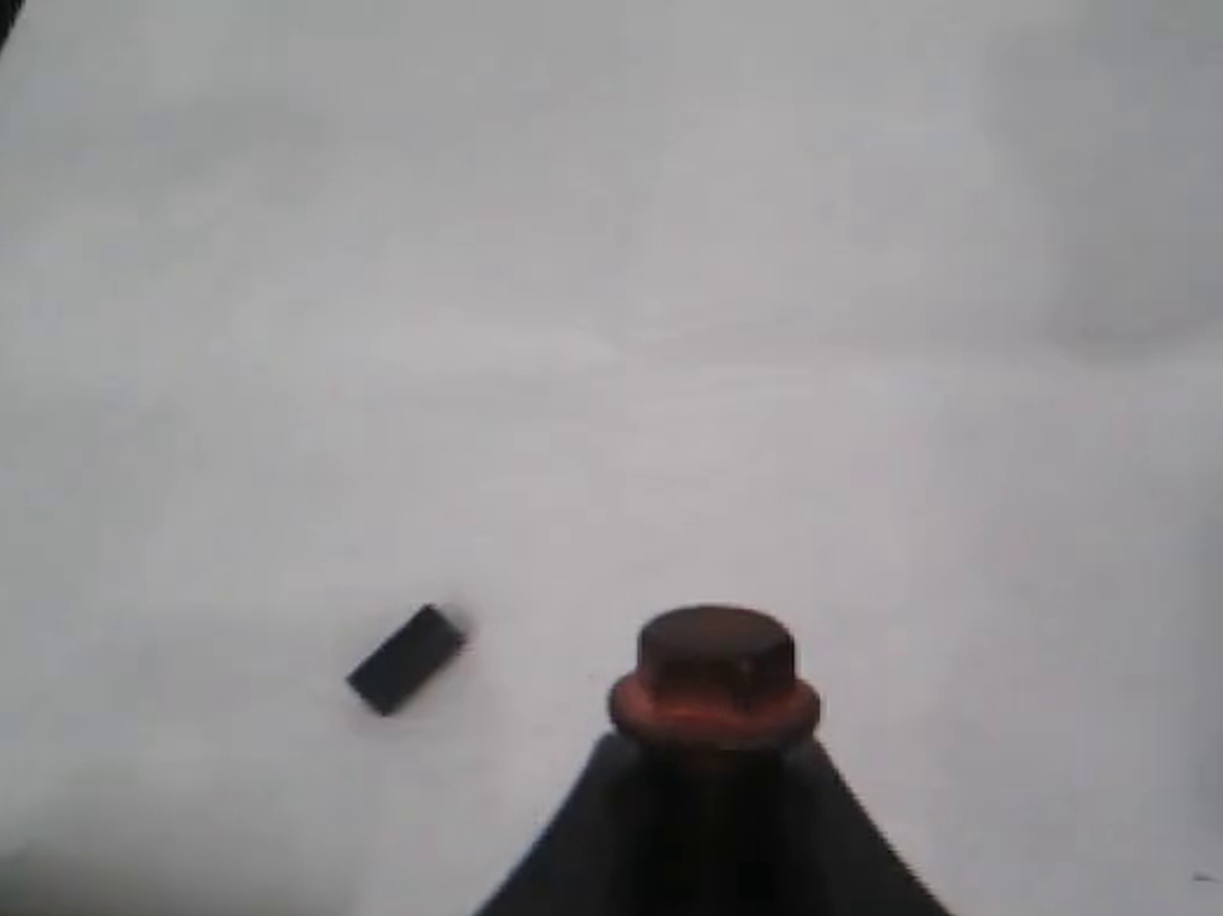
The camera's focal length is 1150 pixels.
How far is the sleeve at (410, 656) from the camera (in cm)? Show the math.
True size: about 1.7 cm
Edges: (388, 634), (431, 677)
Apparent size = sqrt((431 - 388)^2 + (677 - 634)^2) = 61 px
Depth = focal length * true size / apparent size = 1150 * 1.7 / 61 = 32.0 cm
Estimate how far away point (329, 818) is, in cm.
31.6
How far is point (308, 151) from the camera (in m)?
0.409
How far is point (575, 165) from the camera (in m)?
0.387
